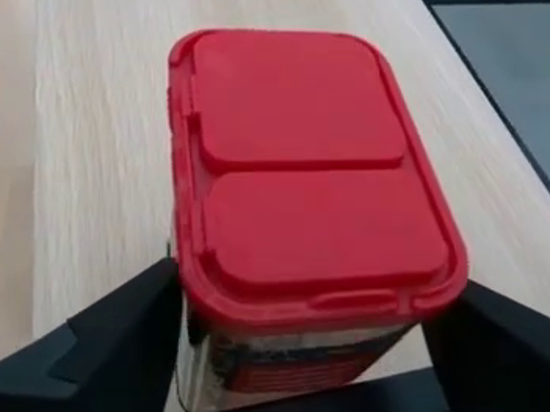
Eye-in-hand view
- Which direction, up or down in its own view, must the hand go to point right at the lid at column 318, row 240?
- up
